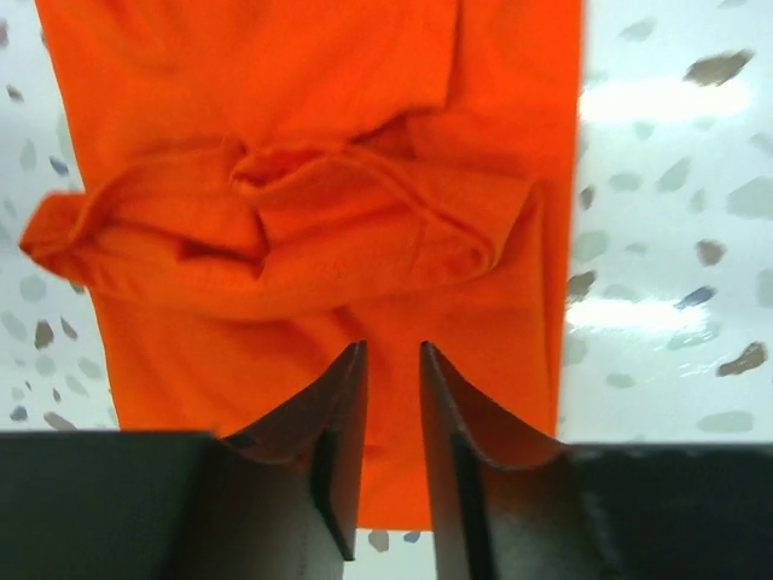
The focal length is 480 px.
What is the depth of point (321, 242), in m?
0.187
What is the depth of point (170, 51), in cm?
19.4
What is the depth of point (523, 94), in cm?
17.4
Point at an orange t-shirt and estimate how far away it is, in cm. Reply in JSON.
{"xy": [318, 178], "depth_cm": 17.5}
